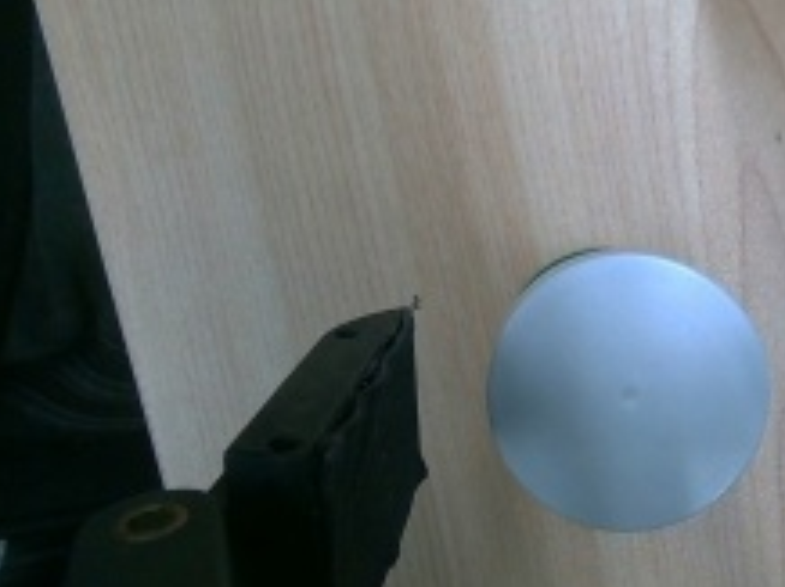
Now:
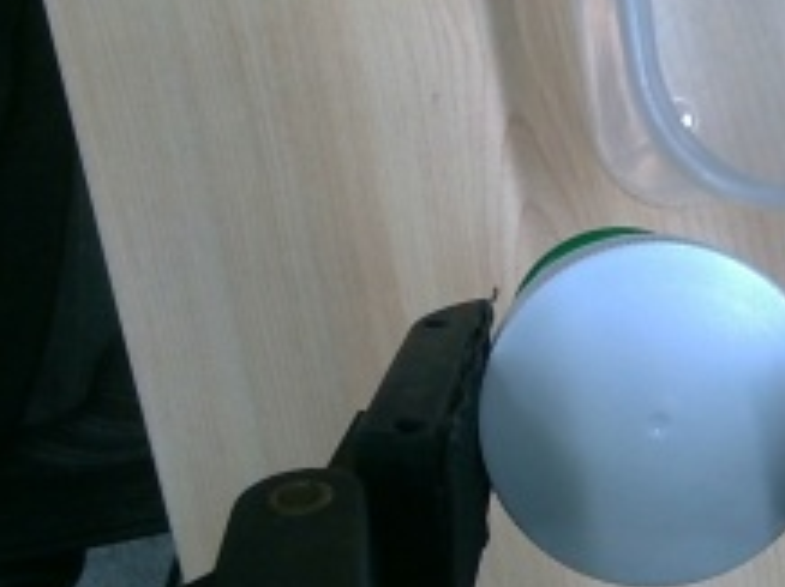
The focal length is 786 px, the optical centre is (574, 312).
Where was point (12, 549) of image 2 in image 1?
[25, 522]
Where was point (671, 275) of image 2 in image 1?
moved
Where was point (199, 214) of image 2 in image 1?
[187, 1]
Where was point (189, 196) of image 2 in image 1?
out of view
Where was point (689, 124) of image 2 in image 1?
out of view
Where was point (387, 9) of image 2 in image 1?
out of view
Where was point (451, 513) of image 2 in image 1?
on the gripper
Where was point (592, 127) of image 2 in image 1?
out of view
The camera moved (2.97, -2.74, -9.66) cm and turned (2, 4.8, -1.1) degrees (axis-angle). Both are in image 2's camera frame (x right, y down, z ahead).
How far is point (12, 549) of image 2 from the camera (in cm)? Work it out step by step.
Same point in image 1: (25, 522)
Lens distortion: small
Corrected for the turn = (25, 522) rotated by (-2, -4.8, 1.1) degrees = (-90, 555)
Disparity in x = -90 − 12 = -102 px
Pixels from centre = -90 − 574 = -664 px
Depth = (focal length × move right − pixels from centre × move ahead) ÷ disparity = (786 × 2.97 − (-664) × (-9.66)) ÷ (-102) = (2334.42 − 6414.24) ÷ (-102) = -4079.82 ÷ (-102) = 40.0 cm
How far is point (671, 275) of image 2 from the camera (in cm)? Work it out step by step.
Same point in image 1: it moved, so can't triangulate
Depth by eye ≈ 8.4 cm
